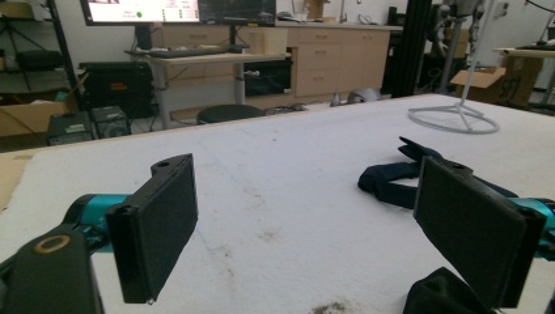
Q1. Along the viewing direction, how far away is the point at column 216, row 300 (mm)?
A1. 159 mm.

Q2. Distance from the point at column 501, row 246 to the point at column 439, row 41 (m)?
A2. 3.860 m.

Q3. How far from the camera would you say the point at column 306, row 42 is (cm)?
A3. 289.4 cm.

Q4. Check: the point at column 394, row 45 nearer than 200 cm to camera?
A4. No.

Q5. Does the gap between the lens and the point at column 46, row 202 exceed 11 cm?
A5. Yes.

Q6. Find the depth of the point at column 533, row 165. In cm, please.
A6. 32.8 cm.

